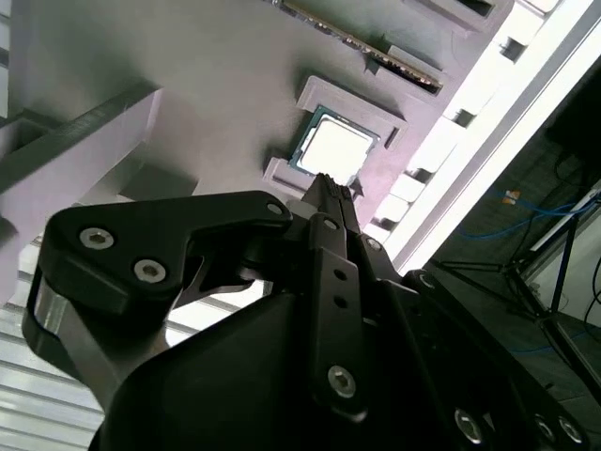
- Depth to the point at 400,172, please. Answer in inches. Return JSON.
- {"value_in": 8.7}
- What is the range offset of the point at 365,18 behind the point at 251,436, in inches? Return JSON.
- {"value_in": 4.8}
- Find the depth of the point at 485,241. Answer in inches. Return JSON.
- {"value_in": 50.3}
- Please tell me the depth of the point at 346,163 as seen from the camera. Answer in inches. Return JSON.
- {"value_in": 8.0}
